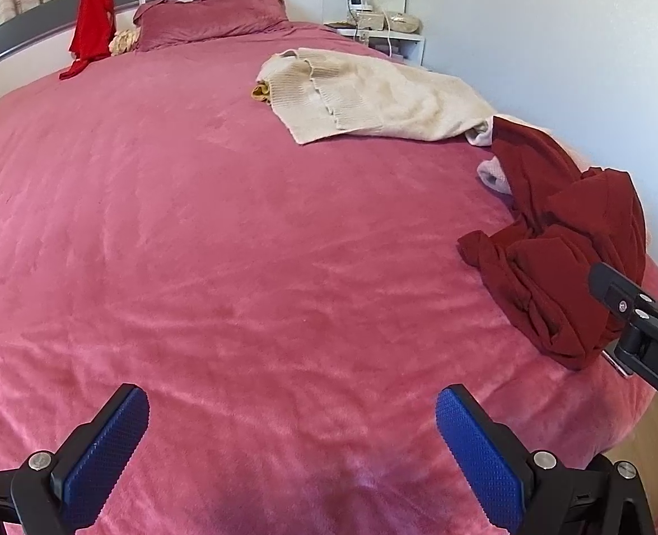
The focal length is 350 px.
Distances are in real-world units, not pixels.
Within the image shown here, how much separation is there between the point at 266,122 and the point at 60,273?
0.38 m

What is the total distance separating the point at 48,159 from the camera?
0.45 m

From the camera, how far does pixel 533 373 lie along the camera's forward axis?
0.27 meters

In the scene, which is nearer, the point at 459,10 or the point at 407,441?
the point at 407,441

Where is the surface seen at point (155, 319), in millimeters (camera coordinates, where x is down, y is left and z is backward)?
(46, 156, -282)

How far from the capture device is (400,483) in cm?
21.4

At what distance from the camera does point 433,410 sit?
0.826 feet

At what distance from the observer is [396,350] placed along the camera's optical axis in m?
0.29

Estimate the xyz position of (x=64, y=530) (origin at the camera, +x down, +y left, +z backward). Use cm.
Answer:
(5.0, 4.8, -3.6)

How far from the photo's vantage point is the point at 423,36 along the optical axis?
157.9 cm

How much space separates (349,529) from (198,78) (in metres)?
0.87

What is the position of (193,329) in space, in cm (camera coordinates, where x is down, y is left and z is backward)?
(5.4, 11.8, -28.1)

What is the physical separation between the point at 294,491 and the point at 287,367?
0.329ft

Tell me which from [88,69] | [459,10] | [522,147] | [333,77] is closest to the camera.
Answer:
[522,147]

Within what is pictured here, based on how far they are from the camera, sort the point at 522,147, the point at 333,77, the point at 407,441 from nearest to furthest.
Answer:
the point at 407,441
the point at 522,147
the point at 333,77

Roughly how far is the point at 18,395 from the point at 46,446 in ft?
0.21

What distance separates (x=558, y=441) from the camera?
0.23 metres

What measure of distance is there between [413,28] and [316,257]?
5.822 feet

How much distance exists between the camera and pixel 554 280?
0.28 meters

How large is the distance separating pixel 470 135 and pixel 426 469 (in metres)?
0.52

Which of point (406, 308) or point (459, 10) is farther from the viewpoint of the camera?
point (459, 10)

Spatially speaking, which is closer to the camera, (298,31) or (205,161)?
(205,161)

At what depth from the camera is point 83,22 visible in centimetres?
92.0
